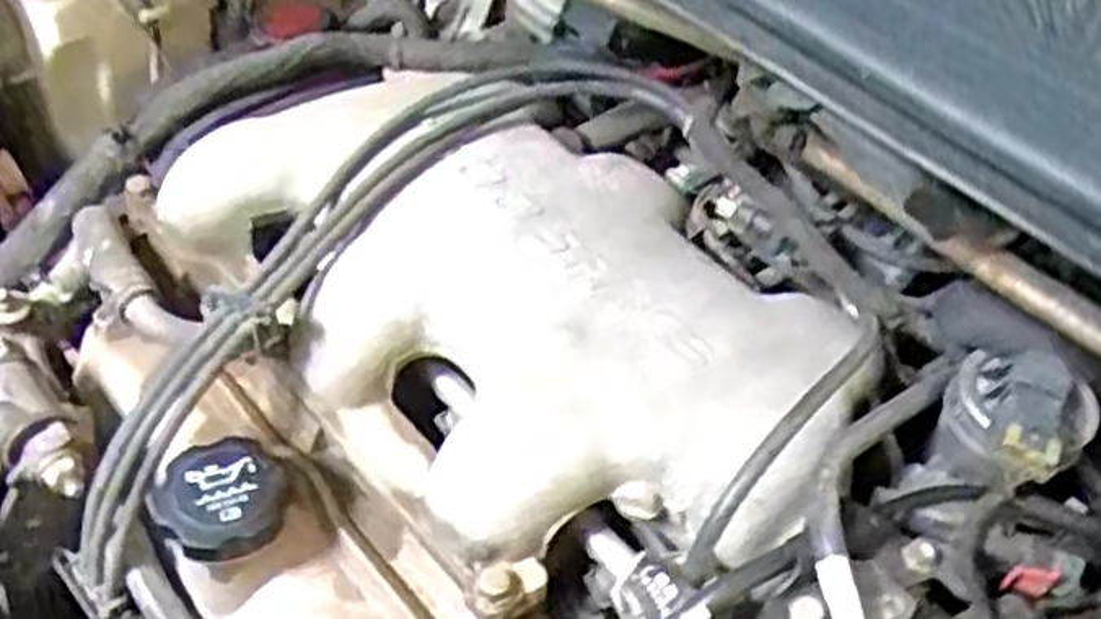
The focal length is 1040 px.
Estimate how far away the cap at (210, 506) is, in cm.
46.0
